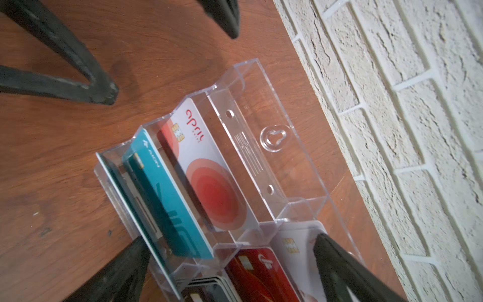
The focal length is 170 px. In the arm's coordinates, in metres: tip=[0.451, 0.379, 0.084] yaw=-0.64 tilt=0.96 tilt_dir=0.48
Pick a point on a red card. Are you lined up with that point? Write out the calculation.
Red card: at (255, 272)
Going straight down, the gripper lands at: (211, 240)
Offset right in the image ≈ 0.034 m
Offset up in the image ≈ -0.021 m
Image right, in the arm's axes = (cos(yaw), sin(yaw)) = (cos(-0.64), sin(-0.64)) = (0.802, -0.597)
Image up, in the arm's axes = (-sin(yaw), cos(yaw)) = (0.597, 0.802)
Move = offset right · image right + offset up · image up = 0.034 · (0.802, -0.597) + (-0.021) · (0.597, 0.802) = (0.015, -0.037) m
Goal = tip + move = (0.451, 0.379) + (0.015, -0.037) = (0.466, 0.342) m
Distance to move = √(0.015² + (-0.037)²) = 0.040 m
Lined up (within 0.02 m)? 0.040 ≥ 0.02, so no
